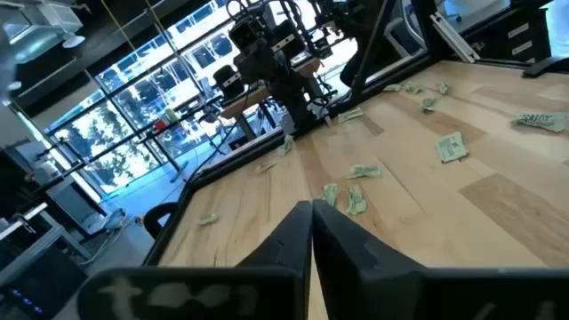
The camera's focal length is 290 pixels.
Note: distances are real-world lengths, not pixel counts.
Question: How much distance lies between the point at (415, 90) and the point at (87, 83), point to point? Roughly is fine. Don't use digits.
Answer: four hundred seventy-one centimetres

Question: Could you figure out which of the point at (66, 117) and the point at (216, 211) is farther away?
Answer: the point at (66, 117)

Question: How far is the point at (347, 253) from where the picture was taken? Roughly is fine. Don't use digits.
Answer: seven centimetres

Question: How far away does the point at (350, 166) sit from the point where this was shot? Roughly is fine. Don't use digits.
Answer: forty-eight centimetres

